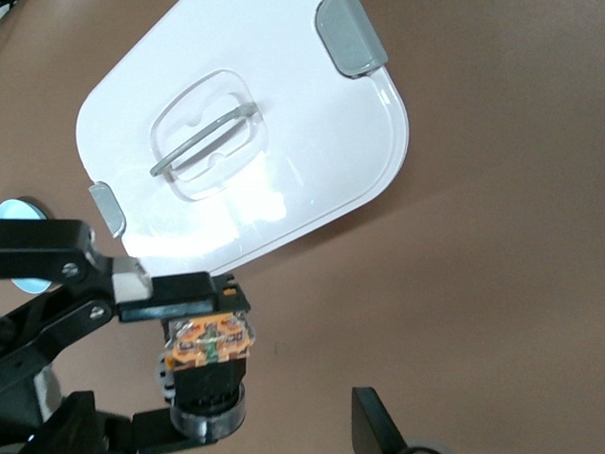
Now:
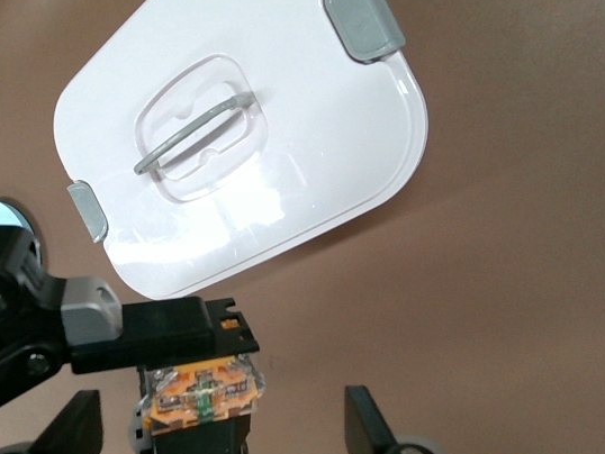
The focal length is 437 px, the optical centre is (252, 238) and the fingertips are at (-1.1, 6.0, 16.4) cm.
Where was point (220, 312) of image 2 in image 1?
[223, 284]
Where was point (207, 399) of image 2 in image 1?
[213, 345]
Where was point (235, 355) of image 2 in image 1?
[233, 312]
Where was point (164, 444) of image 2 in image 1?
[182, 378]
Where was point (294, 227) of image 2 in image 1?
[292, 222]
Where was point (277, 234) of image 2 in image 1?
[278, 228]
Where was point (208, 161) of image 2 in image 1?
[216, 163]
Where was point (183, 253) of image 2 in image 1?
[194, 247]
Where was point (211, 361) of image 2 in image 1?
[216, 316]
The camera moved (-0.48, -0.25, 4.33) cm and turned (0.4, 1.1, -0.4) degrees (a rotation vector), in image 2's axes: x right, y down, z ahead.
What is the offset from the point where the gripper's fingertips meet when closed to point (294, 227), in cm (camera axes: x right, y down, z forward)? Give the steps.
Match in image 1: (292, 222)
Lens distortion: small
Without the rotation = (292, 222) rotated by (-0.4, -1.1, 0.4) degrees = (284, 225)
Parallax in x = 284 - 294 = -10 px
Pixels from centre = 284 - 252 = 32 px
Depth = (focal length × move right - pixels from centre × move ahead) / parallax = (437 × (-0.48) - 32 × 4.33) / (-10) = (-209.76 - 138.56) / (-10) = -348.32 / (-10) = 34.8 cm
Right of the camera = (x - centre x) × depth / focal length = (294 - 252) × 34.8 / 437 = 3.3 cm
Down from the camera = (y - centre y) × depth / focal length = (227 - 238) × 34.8 / 437 = -0.9 cm
Offset = (right, down, depth) - fingertips = (3.3, -0.9, 34.8) - (-1.1, 6.0, 16.4) = (4.4, -6.9, 18.4) cm
Would closing now pinch that exact spot? no
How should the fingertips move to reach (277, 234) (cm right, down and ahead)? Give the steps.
Match in image 1: (278, 228)
Lens distortion: small
Without the rotation = (278, 228) rotated by (-0.4, -1.1, 0.4) degrees = (270, 231)
Parallax in x = 270 - 277 = -7 px, too small to triangulate
Estimated depth ≈ 35.4 cm
Right of the camera = (x - centre x) × depth / focal length = (277 - 252) × 35.4 / 437 = 2.0 cm
Down from the camera = (y - centre y) × depth / focal length = (234 - 238) × 35.4 / 437 = -0.3 cm
Offset = (right, down, depth) - fingertips = (2.0, -0.3, 35.4) - (-1.1, 6.0, 16.4) = (3.1, -6.3, 19.0) cm
Would closing now pinch that exact spot? no
